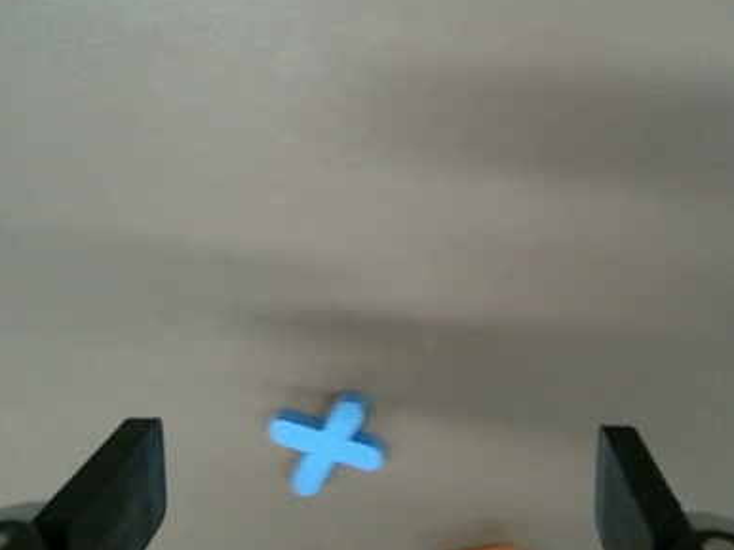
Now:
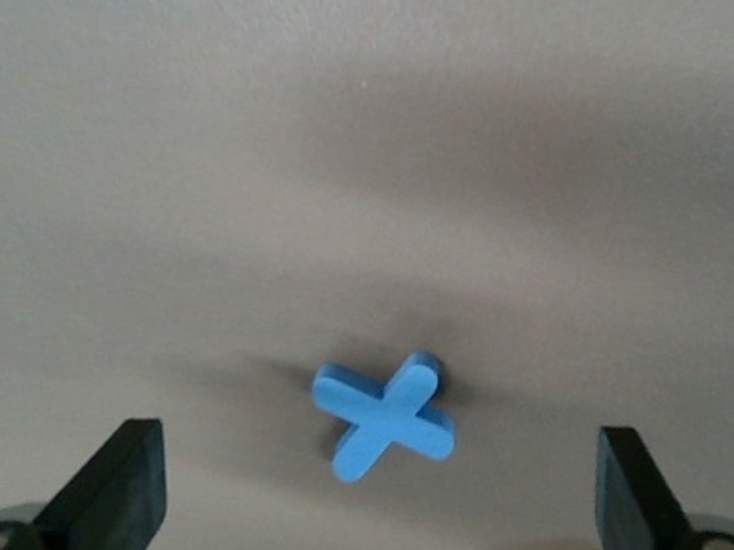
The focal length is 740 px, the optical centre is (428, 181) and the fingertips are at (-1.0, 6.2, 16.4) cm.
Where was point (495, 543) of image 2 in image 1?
[427, 528]
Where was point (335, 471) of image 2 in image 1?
[294, 488]
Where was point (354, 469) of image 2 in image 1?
[308, 485]
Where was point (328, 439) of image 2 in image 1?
[287, 468]
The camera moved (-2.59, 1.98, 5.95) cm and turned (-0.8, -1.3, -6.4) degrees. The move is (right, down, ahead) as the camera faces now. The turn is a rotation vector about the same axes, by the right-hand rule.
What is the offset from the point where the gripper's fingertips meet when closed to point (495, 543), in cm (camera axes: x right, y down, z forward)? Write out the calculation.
Same point in image 1: (427, 528)
Lens distortion: small
Without the rotation = (427, 528) rotated by (0.8, 1.3, 6.4) degrees = (406, 514)
Parallax in x = 406 - 495 = -89 px
Pixels from centre = 406 - 428 = -22 px
Depth = (focal length * move right - pixels from centre * move ahead) / parallax = (740 * (-2.59) - (-22) * 5.95) / (-89) = (-1916.6 - (-130.9)) / (-89) = -1785.7 / (-89) = 20.1 cm
Right of the camera = (x - centre x) * depth / focal length = (495 - 428) * 20.1 / 740 = 1.8 cm
Down from the camera = (y - centre y) * depth / focal length = (543 - 181) * 20.1 / 740 = 9.8 cm
Offset = (right, down, depth) - fingertips = (1.8, 9.8, 20.1) - (-1.0, 6.2, 16.4) = (2.8, 3.6, 3.7) cm
Between the fingers? no
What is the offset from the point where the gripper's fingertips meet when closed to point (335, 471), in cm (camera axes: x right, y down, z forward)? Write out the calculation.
Same point in image 1: (294, 488)
Lens distortion: small
Without the rotation = (294, 488) rotated by (0.8, 1.3, 6.4) degrees = (280, 459)
Parallax in x = 280 - 335 = -55 px
Pixels from centre = 280 - 428 = -148 px
Depth = (focal length * move right - pixels from centre * move ahead) / parallax = (740 * (-2.59) - (-148) * 5.95) / (-55) = (-1916.6 - (-880.6)) / (-55) = -1036 / (-55) = 18.8 cm
Right of the camera = (x - centre x) * depth / focal length = (335 - 428) * 18.8 / 740 = -2.4 cm
Down from the camera = (y - centre y) * depth / focal length = (471 - 181) * 18.8 / 740 = 7.4 cm
Offset = (right, down, depth) - fingertips = (-2.4, 7.4, 18.8) - (-1.0, 6.2, 16.4) = (-1.4, 1.2, 2.4) cm
Between the fingers? no
